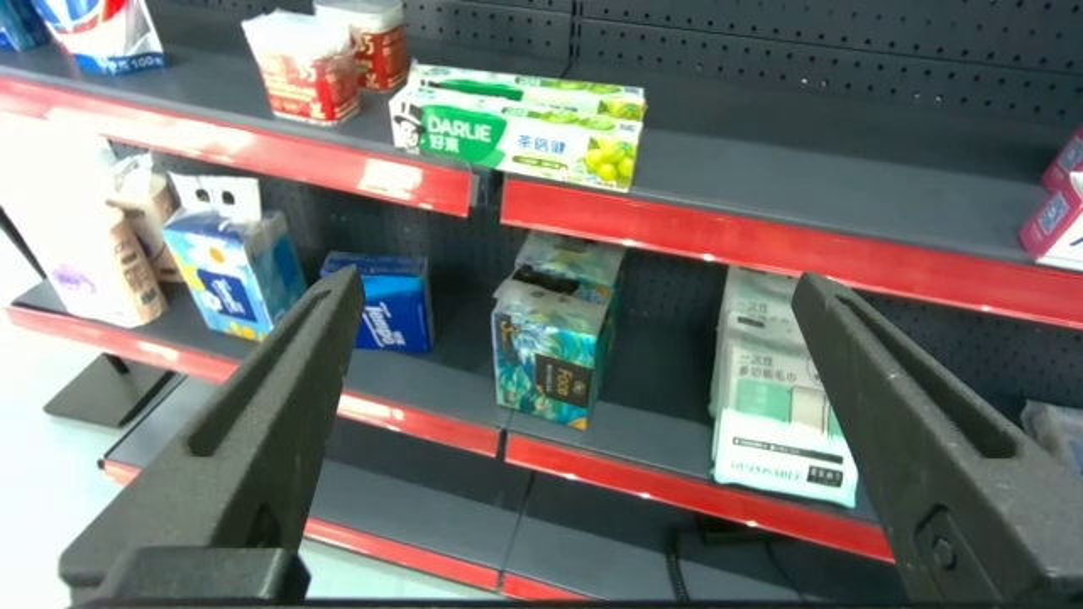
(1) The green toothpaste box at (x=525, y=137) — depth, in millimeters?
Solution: 477 mm.
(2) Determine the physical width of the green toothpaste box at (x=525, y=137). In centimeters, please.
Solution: 5.9 cm.
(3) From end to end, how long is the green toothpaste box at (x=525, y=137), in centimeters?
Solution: 21.9 cm.
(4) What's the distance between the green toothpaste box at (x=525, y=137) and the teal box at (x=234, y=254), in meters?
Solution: 0.495 m.
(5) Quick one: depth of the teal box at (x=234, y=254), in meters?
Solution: 0.754 m.
